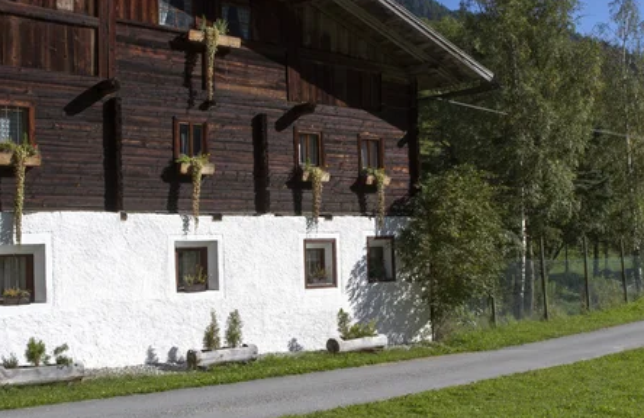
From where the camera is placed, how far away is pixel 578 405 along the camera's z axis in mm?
11462

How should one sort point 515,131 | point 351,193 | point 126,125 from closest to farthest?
point 126,125
point 351,193
point 515,131

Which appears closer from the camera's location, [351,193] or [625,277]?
[351,193]

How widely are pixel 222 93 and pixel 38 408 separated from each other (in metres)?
8.49

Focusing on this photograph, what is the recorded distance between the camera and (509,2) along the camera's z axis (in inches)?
1016

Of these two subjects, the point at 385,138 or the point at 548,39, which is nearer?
the point at 385,138

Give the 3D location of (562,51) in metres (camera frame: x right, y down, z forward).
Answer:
(7.59, -4.97, 26.51)

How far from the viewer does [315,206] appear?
19.5 metres

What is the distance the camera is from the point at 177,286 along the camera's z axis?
17.5m

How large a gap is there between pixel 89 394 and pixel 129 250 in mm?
3948

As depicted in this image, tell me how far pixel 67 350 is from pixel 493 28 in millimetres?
16607

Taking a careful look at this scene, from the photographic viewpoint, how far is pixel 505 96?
25.7 m

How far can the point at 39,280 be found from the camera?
15501mm

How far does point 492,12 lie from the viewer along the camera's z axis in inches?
1044

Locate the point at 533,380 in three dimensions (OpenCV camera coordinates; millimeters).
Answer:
(3425, 2787, 13764)

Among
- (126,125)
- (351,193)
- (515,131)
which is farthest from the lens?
(515,131)

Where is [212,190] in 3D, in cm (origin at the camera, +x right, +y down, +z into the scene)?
(-233, -39, 1800)

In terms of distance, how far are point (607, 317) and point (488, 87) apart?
8446 millimetres

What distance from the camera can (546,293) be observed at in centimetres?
2440

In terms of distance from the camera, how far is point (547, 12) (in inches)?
1031

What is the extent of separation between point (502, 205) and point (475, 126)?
121 inches

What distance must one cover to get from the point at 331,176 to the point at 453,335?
502 centimetres

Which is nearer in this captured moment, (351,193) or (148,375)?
(148,375)
